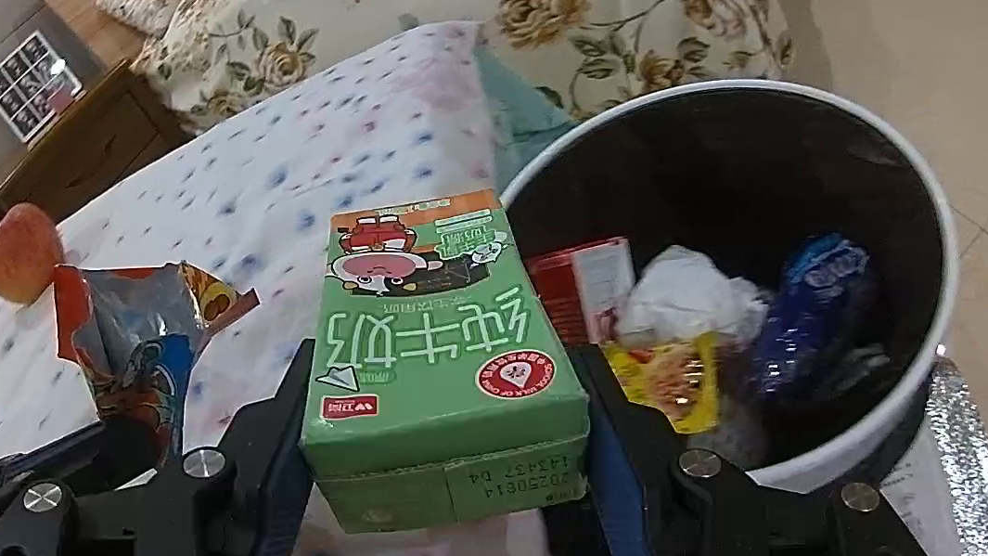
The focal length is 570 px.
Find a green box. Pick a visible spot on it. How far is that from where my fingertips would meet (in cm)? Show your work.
Where the fingertips would meet: pixel (451, 363), depth ≈ 12.9 cm
Green box: pixel (446, 405), depth ≈ 8.8 cm
Ahead = object depth - fingertip depth = 8.8 - 12.9 = -4.1 cm
Right of the fingertips ≈ -0.1 cm
Down from the fingertips ≈ -0.4 cm
Total distance = sqrt(ahead^2 + right^2 + down^2) = sqrt((-4.1)^2 + (-0.1)^2 + (-0.4)^2) = 4.1 cm
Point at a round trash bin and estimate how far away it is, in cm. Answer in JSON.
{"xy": [730, 170], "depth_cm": 27.2}
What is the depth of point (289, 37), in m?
1.12
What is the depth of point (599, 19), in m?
0.79
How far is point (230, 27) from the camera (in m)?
1.19
